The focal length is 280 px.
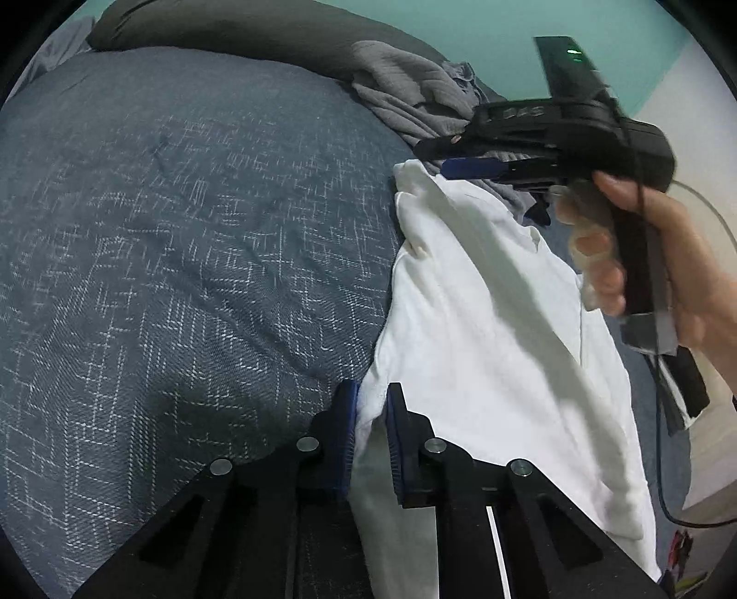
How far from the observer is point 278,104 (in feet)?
0.836

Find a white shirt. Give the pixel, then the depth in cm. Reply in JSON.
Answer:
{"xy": [483, 322], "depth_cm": 16.8}

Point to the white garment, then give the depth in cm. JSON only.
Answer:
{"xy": [483, 295], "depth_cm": 18.6}

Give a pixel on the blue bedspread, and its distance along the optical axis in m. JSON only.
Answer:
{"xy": [184, 230], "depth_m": 0.117}

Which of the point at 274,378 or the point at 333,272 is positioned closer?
the point at 274,378

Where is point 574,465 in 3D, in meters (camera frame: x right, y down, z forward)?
(0.159, 0.117, 0.153)

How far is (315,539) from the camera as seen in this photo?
0.247 feet

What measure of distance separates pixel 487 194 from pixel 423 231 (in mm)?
196

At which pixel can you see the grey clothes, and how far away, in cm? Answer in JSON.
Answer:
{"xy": [405, 87], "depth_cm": 35.0}

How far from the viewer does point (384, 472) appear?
0.101 meters

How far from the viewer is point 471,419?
129mm

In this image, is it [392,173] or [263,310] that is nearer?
[263,310]

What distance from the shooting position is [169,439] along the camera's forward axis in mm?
71

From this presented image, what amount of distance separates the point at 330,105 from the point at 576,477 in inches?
19.54

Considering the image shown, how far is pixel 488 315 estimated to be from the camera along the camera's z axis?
177mm

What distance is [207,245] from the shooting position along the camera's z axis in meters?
0.119

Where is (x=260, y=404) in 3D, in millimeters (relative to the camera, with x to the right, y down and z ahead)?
(-39, 33, 95)

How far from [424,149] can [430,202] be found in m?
0.041

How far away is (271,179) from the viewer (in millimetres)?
169

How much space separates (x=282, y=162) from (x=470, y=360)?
19.0cm

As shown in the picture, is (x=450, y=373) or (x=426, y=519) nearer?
(x=426, y=519)
